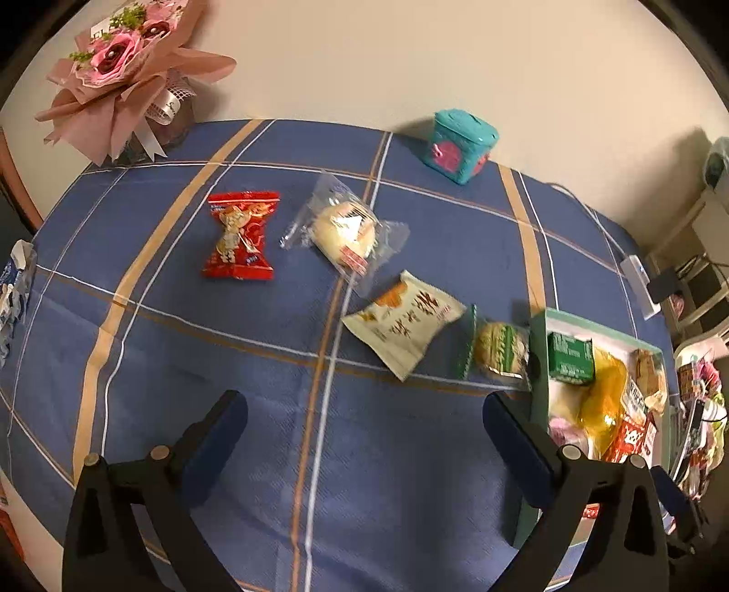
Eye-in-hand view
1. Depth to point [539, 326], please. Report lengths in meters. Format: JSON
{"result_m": 0.232}
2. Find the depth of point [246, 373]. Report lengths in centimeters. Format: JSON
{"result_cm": 20.3}
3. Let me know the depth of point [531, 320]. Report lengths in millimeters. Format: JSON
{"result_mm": 250}
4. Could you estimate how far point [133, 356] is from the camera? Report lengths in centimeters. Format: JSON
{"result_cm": 19.0}
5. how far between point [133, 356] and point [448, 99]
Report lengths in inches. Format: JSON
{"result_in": 20.6}
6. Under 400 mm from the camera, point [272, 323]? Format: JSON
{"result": true}
